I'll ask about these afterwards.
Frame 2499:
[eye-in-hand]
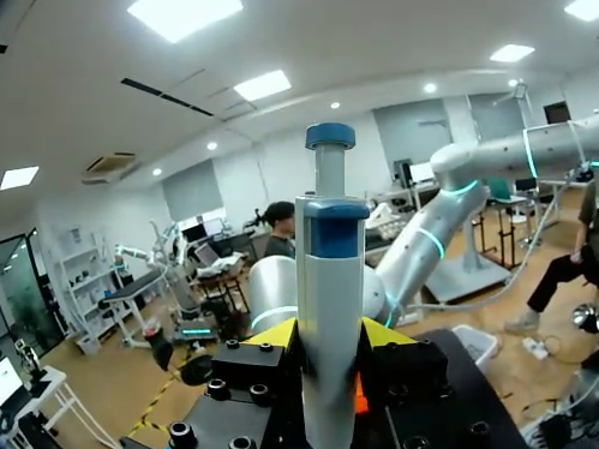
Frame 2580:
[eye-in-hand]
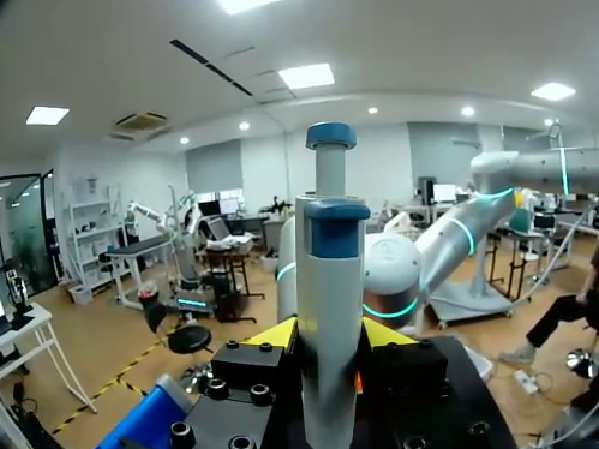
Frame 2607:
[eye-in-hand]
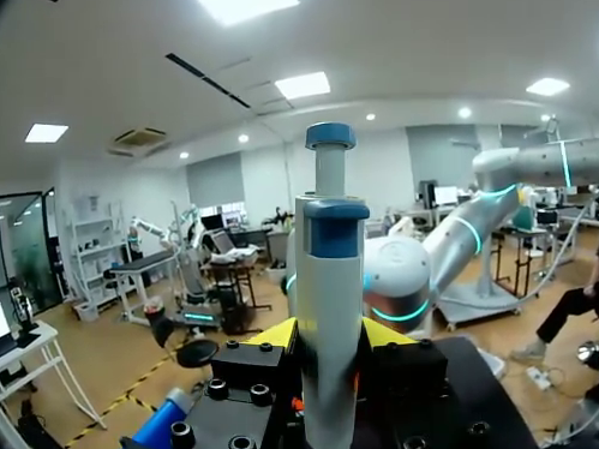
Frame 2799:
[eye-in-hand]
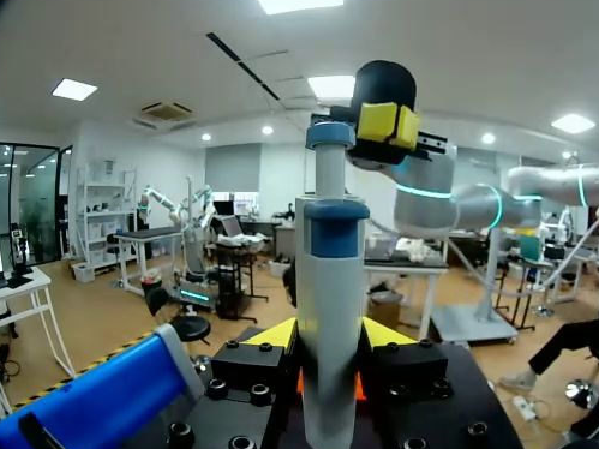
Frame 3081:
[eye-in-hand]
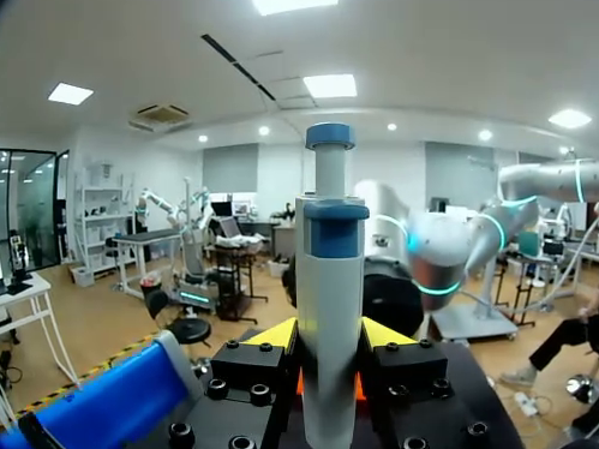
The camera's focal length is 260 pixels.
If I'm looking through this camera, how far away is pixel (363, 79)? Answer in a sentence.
The z-distance from the camera to pixel (363, 79) is 2.60 meters.

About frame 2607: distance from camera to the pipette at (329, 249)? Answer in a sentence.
From where the picture was taken, the pipette at (329, 249) is about 0.09 meters away.

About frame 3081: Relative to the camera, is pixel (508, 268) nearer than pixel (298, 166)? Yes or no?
yes

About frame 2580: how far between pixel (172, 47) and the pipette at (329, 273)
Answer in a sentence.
A string stretched from pixel (172, 47) to the pipette at (329, 273) would measure 2.49 meters.

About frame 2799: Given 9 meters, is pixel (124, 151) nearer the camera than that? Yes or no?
yes

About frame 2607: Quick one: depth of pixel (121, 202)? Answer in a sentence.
In camera coordinates, pixel (121, 202) has a depth of 4.06 meters.

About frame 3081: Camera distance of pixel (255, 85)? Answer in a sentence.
The distance between the lens and pixel (255, 85) is 2.85 meters.

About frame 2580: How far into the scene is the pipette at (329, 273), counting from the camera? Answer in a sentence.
The distance between the lens and the pipette at (329, 273) is 0.09 meters.

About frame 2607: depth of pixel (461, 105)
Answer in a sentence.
Pixel (461, 105) sits 3.28 meters from the camera.

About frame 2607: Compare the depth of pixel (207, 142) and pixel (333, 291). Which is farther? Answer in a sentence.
Between pixel (333, 291) and pixel (207, 142), the one that lies farther from the camera is pixel (207, 142).

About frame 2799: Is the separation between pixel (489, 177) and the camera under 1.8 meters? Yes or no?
no

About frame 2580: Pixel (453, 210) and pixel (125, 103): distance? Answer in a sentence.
Measured point to point, pixel (453, 210) and pixel (125, 103) are 3.60 meters apart.

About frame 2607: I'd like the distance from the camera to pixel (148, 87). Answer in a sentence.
The range from the camera to pixel (148, 87) is 2.02 meters.

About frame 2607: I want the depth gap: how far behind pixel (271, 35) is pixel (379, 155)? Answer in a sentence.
Seen from the camera, pixel (379, 155) lies further off than pixel (271, 35) by about 3.28 meters.

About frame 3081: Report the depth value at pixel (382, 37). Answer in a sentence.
The camera depth at pixel (382, 37) is 1.70 meters.

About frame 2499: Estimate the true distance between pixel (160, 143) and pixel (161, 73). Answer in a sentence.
The distance from pixel (160, 143) to pixel (161, 73) is 2.00 meters.

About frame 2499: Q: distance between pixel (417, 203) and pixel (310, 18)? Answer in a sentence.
The distance separating pixel (417, 203) and pixel (310, 18) is roughly 3.86 meters.

